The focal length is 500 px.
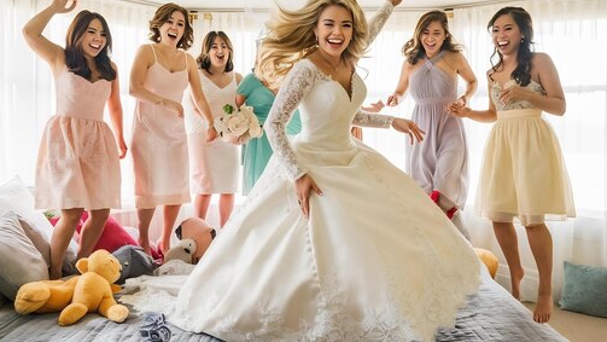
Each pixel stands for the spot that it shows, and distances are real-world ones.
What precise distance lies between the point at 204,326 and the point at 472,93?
248 cm

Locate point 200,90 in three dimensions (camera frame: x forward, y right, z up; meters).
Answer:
(3.30, -0.69, 0.54)

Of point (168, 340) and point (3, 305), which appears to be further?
point (3, 305)

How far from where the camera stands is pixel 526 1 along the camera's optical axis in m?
4.19

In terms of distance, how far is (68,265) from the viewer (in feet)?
8.57

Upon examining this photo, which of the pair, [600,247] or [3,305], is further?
[600,247]

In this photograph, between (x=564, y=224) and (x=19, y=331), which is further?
(x=564, y=224)

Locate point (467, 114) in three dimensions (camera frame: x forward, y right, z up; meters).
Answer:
(2.93, 0.96, 0.33)

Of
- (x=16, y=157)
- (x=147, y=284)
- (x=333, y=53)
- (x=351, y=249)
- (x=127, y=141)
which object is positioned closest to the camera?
(x=351, y=249)

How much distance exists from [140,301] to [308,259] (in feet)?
3.20

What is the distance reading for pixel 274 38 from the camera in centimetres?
203

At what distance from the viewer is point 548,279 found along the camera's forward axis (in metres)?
2.65

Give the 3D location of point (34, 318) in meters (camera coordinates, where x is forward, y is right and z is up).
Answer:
(2.00, -1.10, -0.60)

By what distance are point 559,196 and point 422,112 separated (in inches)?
41.3

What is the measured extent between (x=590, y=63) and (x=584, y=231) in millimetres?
1350

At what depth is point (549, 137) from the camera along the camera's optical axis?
8.65ft

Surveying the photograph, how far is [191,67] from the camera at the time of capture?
3.25 m

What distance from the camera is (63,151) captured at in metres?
2.55

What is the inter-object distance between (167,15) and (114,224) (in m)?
1.35

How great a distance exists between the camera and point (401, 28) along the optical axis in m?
4.58

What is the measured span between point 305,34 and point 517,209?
156 cm

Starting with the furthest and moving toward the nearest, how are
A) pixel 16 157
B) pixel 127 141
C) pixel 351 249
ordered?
pixel 127 141
pixel 16 157
pixel 351 249

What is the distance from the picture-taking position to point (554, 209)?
2594mm
